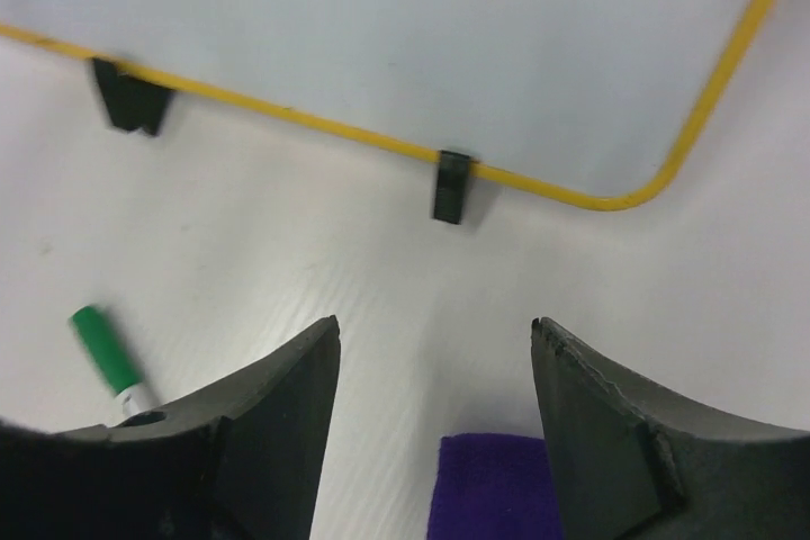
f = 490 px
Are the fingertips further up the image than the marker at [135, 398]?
Yes

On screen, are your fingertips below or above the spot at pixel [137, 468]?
Above

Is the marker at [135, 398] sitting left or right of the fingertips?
Left

